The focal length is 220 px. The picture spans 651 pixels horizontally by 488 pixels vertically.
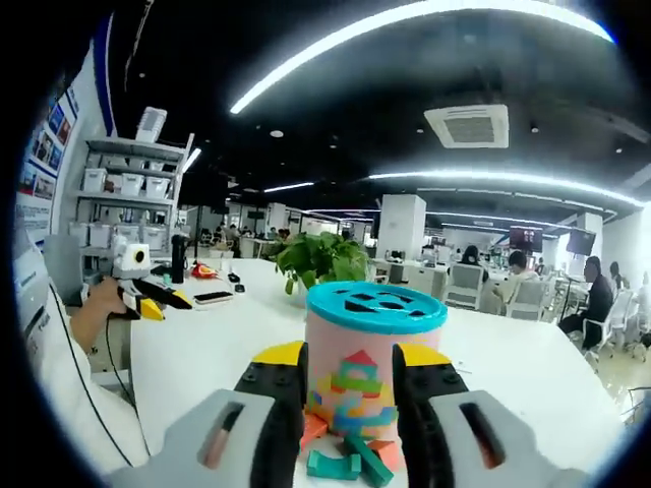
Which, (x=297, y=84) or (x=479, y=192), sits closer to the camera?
(x=297, y=84)

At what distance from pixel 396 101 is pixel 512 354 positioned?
2646 mm

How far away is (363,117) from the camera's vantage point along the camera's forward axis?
2.53 m

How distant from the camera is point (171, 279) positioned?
0.80 metres

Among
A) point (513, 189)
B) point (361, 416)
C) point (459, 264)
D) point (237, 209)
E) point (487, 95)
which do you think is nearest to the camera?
point (361, 416)

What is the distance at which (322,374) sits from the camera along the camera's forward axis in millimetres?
229

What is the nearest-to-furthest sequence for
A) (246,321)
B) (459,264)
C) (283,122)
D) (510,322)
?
(246,321) → (510,322) → (459,264) → (283,122)

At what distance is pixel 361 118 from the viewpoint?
2.56m

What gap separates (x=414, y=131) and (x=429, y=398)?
10.740 ft

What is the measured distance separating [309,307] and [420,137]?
3274 mm

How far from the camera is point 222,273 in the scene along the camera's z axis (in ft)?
3.71

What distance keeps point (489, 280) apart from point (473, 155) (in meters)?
2.02

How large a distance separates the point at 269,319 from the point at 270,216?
5.79 metres

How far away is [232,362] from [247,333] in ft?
0.47

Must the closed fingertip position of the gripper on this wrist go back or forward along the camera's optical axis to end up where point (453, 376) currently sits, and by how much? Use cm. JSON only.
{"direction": "back", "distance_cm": 5.7}

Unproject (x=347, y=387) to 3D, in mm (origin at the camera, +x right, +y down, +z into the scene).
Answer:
(5, 164, 212)

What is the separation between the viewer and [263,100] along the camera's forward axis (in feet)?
7.25

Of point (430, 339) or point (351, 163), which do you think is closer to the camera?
point (430, 339)

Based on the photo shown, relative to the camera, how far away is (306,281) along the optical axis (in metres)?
0.68

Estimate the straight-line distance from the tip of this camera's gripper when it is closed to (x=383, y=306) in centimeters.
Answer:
15.9

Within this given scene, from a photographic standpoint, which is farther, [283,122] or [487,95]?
[283,122]

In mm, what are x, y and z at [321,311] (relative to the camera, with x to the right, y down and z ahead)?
(-24, 72, 234)

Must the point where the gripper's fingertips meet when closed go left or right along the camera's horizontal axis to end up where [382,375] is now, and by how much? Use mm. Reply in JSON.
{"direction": "right", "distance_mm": 33}

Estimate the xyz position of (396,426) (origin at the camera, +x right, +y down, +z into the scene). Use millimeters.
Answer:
(76, 255, 219)

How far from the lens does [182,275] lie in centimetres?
78.5

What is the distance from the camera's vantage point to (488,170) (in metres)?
3.03

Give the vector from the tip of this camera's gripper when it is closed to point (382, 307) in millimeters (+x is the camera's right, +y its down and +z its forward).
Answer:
(41, 23, 143)
